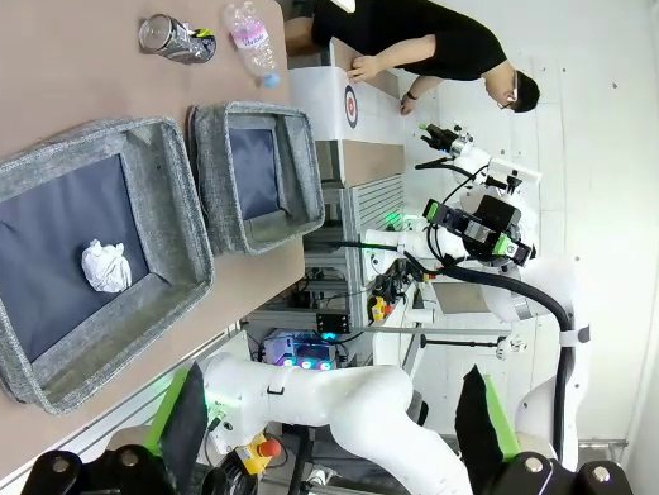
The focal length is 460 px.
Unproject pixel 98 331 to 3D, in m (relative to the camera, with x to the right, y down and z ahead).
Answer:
(-0.293, 0.104, 0.524)

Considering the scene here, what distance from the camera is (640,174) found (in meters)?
2.028

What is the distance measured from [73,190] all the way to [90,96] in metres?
0.142

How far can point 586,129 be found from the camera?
2.082 metres

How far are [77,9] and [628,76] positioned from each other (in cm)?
246.6

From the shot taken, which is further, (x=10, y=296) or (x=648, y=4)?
(x=648, y=4)

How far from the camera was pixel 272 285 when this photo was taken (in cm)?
98.4

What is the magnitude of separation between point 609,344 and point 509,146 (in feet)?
4.095

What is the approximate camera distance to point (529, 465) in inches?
3.67

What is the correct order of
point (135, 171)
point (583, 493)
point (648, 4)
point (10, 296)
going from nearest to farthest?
point (583, 493), point (10, 296), point (135, 171), point (648, 4)

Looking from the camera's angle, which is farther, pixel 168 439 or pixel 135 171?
pixel 135 171

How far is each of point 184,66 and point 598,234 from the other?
2234mm

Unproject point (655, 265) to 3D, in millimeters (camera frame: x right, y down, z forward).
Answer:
(1803, 72, 2086)

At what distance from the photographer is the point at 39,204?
1.486 ft

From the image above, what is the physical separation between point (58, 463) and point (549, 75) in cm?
252.0

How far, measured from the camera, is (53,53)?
49.5 centimetres

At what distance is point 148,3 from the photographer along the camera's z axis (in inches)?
26.28

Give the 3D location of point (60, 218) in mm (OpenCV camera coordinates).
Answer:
(-321, -38, 483)

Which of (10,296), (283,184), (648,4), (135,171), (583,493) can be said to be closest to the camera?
(583,493)

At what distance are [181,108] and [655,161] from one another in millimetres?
2379

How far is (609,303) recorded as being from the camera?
2200 millimetres

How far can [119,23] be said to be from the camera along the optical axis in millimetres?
591

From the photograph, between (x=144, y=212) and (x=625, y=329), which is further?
(x=625, y=329)
